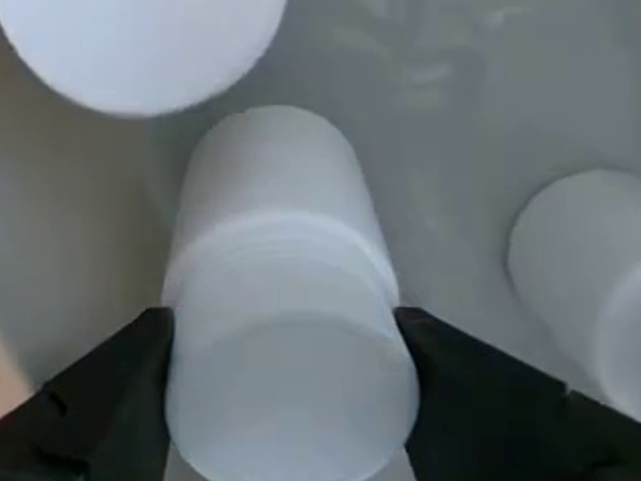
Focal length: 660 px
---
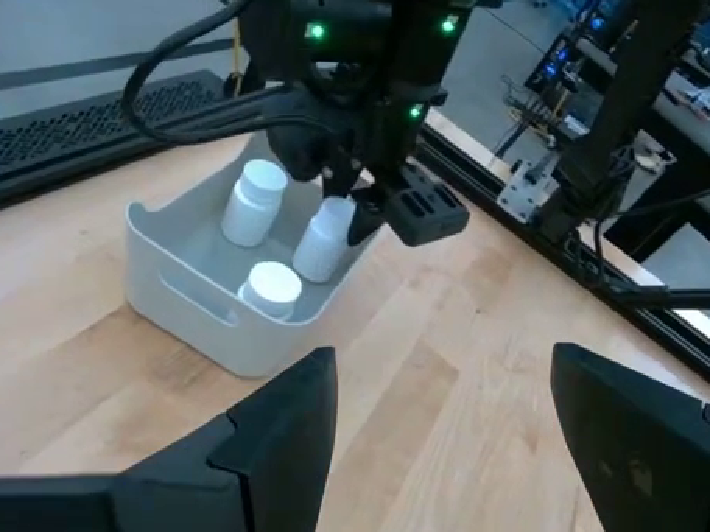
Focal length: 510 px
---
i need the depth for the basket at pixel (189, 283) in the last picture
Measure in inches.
12.7

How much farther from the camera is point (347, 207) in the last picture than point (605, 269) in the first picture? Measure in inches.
11.6

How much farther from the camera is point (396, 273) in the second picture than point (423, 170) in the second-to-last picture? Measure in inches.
13.8

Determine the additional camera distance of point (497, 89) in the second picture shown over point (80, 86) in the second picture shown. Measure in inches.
54.4

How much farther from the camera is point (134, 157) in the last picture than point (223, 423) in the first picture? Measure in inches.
14.8

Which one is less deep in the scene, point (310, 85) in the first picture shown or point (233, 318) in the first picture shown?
point (233, 318) in the first picture shown

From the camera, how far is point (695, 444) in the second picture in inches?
2.3

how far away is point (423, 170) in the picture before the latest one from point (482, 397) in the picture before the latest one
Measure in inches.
3.6

